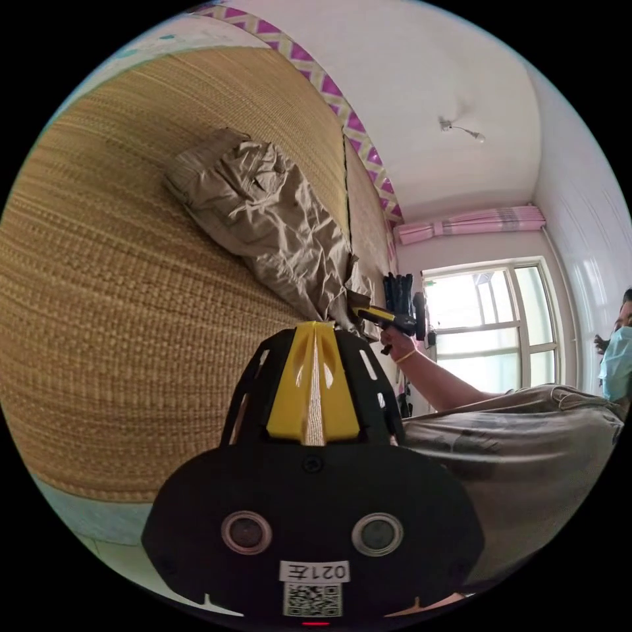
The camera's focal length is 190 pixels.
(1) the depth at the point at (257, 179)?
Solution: roughly 22.0 cm
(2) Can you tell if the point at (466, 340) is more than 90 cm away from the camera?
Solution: yep
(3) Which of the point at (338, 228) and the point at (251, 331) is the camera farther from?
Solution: the point at (338, 228)
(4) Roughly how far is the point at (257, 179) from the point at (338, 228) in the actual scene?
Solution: roughly 32.2 cm
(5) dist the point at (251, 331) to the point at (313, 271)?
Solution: roughly 16.0 cm
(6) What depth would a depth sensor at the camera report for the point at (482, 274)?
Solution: roughly 158.8 cm
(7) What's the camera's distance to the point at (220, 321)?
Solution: roughly 23.1 cm
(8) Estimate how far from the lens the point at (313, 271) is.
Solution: roughly 34.4 cm
